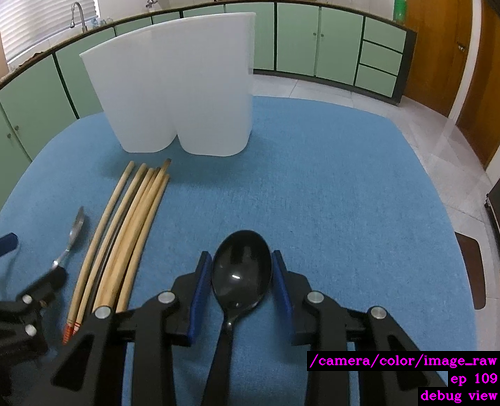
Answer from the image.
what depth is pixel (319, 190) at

161 mm.

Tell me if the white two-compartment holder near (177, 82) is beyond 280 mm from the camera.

No.

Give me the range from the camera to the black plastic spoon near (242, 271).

103 mm.

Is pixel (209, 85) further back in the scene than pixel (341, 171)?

No.

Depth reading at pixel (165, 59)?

120 mm.

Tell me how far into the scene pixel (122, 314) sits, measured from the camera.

64 mm.

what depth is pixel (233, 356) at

90 mm.

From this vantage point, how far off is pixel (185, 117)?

163 mm.

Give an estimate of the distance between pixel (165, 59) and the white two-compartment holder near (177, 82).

21 mm.

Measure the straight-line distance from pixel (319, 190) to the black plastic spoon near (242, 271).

92 mm.

